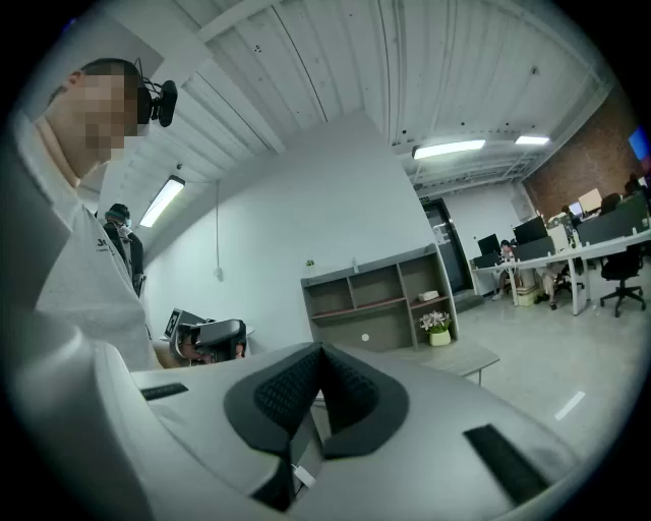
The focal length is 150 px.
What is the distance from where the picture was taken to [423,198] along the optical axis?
2621 millimetres

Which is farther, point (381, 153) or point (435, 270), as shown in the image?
point (381, 153)

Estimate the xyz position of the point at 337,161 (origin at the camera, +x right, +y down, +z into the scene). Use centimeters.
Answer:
(9.3, -82.4, 115.6)

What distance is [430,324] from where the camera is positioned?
72.9cm

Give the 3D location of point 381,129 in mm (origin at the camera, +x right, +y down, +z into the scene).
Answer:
(670, -1558, 1453)

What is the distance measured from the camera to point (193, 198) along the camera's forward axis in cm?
168.5

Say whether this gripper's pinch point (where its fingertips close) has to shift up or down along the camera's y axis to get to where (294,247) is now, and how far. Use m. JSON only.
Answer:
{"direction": "up", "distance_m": 0.142}

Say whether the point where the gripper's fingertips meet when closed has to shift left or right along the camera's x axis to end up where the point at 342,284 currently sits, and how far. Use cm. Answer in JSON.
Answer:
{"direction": "right", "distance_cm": 11.6}

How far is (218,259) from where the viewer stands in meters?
1.400

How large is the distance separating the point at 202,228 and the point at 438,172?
3.824 metres

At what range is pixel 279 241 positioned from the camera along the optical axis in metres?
1.204

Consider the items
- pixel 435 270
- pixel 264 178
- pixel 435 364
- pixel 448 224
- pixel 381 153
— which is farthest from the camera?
pixel 448 224

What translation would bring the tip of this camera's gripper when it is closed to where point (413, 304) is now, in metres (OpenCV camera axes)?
(0.514, 0.211, 0.693)

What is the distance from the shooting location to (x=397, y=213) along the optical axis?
0.976 meters

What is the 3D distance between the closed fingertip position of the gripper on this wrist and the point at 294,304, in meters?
1.057

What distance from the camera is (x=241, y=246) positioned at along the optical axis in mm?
1322

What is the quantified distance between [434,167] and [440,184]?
0.934 m

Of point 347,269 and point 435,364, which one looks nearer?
point 435,364

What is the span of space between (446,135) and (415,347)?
273.0 centimetres

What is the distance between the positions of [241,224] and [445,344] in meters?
1.831

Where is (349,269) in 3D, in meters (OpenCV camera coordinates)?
(0.155, 0.065, 1.004)

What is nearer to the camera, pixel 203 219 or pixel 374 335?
pixel 374 335

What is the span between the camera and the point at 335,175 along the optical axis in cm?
114.0

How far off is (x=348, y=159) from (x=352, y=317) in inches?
48.37

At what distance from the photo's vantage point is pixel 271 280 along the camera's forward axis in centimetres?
118.2

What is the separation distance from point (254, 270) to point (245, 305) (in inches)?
13.02

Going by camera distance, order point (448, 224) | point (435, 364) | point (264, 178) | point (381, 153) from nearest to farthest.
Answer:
1. point (435, 364)
2. point (381, 153)
3. point (264, 178)
4. point (448, 224)
